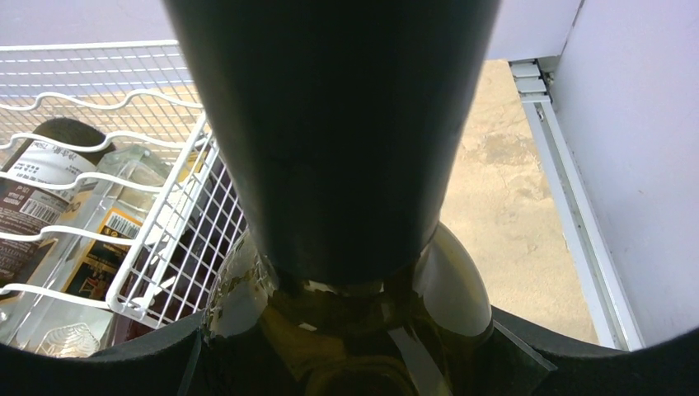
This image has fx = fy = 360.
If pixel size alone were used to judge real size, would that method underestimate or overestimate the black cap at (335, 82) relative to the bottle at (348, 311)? overestimate
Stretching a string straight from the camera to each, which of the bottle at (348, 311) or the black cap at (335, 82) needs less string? the black cap
